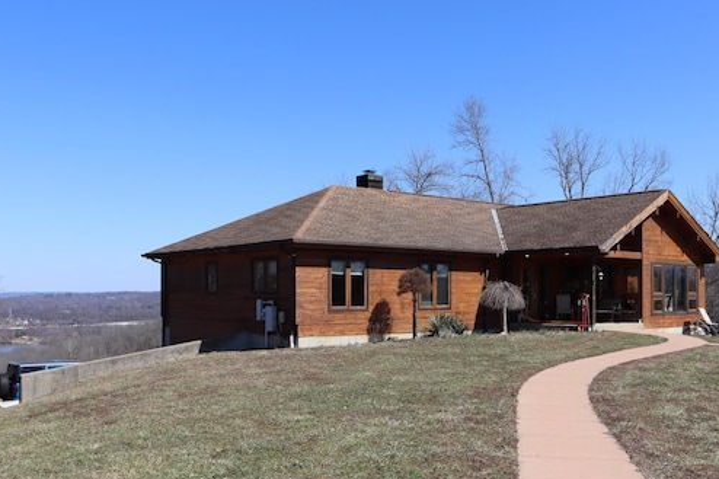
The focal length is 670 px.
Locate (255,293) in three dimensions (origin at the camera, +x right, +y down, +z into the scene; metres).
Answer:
(-3.07, 1.59, 19.67)

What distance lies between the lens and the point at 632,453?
6.84 m

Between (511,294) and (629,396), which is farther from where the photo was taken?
(511,294)

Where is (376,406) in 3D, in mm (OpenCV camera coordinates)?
(236, 2366, 9368)

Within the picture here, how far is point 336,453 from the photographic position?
22.5ft

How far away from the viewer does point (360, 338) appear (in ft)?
62.3

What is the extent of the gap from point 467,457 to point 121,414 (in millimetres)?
5623

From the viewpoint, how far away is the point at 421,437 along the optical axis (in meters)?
7.46

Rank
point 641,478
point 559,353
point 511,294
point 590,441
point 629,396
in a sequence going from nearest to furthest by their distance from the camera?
point 641,478 → point 590,441 → point 629,396 → point 559,353 → point 511,294

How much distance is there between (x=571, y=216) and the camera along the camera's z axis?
76.7 feet

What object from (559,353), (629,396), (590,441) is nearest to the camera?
(590,441)

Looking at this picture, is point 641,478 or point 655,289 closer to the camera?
point 641,478

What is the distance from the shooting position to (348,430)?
7.92 m

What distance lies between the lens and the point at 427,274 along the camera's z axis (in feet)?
66.7

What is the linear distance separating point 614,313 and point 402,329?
7.49 m

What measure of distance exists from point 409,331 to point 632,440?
12.8 meters

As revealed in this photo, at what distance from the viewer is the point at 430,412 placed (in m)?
8.86

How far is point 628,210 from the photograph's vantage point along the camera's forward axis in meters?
21.8

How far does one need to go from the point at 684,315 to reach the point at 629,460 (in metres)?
19.1

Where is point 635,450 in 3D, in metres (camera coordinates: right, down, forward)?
(2.89, 2.21, 6.95)

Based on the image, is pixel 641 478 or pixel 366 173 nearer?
pixel 641 478

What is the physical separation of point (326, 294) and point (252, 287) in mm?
2710

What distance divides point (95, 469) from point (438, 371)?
24.3 feet
